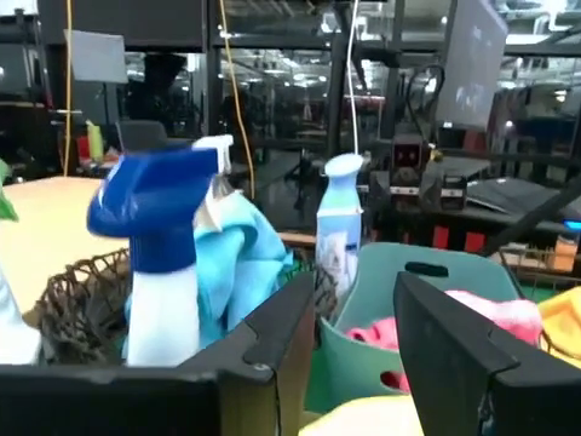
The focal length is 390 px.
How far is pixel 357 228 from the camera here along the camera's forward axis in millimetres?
521

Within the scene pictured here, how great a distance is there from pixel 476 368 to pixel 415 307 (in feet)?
0.080

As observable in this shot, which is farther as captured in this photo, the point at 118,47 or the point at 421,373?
the point at 118,47

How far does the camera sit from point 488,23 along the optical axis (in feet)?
3.952

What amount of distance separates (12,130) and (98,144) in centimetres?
49.0

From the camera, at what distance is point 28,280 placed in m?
0.667

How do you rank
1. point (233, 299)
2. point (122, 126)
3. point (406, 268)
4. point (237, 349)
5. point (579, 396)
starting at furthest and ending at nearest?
point (122, 126), point (406, 268), point (233, 299), point (237, 349), point (579, 396)

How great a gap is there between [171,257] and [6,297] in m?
0.149

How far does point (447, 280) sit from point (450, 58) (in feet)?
2.483

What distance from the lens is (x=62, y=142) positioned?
2213 millimetres

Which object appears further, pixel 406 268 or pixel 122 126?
pixel 122 126

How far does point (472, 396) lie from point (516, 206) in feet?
3.811

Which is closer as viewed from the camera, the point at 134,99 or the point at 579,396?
the point at 579,396

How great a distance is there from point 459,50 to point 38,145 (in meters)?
2.238

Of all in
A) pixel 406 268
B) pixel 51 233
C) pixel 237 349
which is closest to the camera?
pixel 237 349

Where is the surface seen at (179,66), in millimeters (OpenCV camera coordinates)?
(-1014, -1397, 3647)

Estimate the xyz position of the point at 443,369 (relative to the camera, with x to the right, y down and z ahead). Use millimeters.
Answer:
(28, 28, 70)

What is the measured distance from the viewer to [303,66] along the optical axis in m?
3.575

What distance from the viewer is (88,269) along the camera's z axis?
500mm

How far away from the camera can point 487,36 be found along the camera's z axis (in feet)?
4.020

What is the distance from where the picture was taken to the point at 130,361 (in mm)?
206

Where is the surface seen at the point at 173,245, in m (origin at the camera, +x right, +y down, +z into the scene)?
(-0.058, 0.014, 0.199)

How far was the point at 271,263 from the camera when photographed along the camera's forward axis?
444 mm
